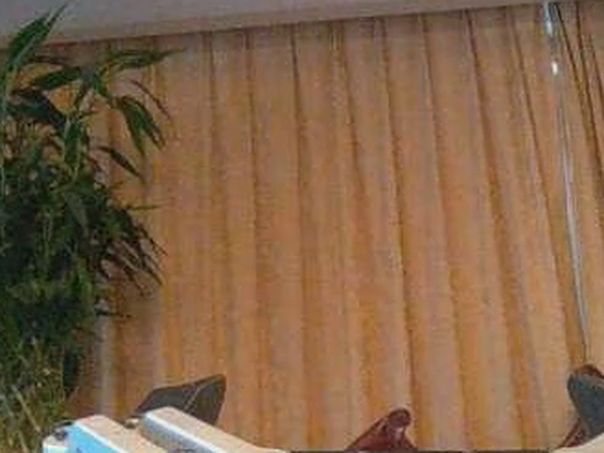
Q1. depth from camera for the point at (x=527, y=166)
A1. 2.662 m

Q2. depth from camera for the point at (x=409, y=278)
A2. 2.647 m

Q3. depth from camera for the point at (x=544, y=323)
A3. 2.552 m

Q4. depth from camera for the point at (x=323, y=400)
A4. 2.616 m

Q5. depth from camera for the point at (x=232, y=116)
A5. 2.827 m

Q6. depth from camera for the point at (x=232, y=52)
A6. 2.875 m

